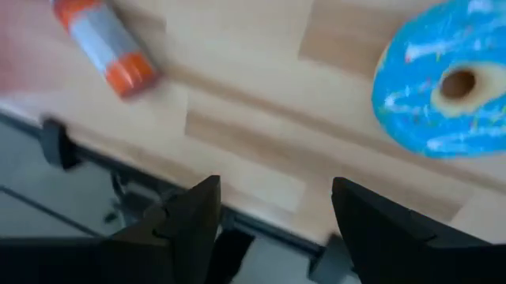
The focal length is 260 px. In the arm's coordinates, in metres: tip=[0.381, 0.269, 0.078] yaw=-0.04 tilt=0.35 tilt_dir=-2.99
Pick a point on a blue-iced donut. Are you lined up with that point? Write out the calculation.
Blue-iced donut: at (439, 89)
Going straight down, the gripper lands at: (308, 122)
Offset right in the image ≈ 0.068 m
Offset up in the image ≈ 0.034 m
Image right, in the arm's axes = (cos(yaw), sin(yaw)) = (cos(-0.04), sin(-0.04)) = (0.999, -0.040)
Image up, in the arm's axes = (-sin(yaw), cos(yaw)) = (0.040, 0.999)
Move = offset right · image right + offset up · image up = 0.068 · (0.999, -0.040) + 0.034 · (0.040, 0.999) = (0.069, 0.031) m
Goal = tip + move = (0.381, 0.269) + (0.069, 0.031) = (0.450, 0.300) m
Distance to move = √(0.069² + 0.031²) = 0.076 m
Lined up (within 0.02 m)? 0.076 ≥ 0.02, so no
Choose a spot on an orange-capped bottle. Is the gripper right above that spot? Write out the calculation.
Orange-capped bottle: at (92, 24)
Going straight down, the gripper lands at: (308, 122)
Offset right in the image ≈ -0.146 m
Offset up in the image ≈ 0.064 m
Image right, in the arm's axes = (cos(yaw), sin(yaw)) = (cos(-0.04), sin(-0.04)) = (0.999, -0.040)
Image up, in the arm's axes = (-sin(yaw), cos(yaw)) = (0.040, 0.999)
Move = offset right · image right + offset up · image up = -0.146 · (0.999, -0.040) + 0.064 · (0.040, 0.999) = (-0.143, 0.070) m
Goal = tip + move = (0.381, 0.269) + (-0.143, 0.070) = (0.238, 0.339) m
Distance to move = √((-0.143)² + 0.070²) = 0.159 m
Lined up (within 0.02 m)? 0.159 ≥ 0.02, so no
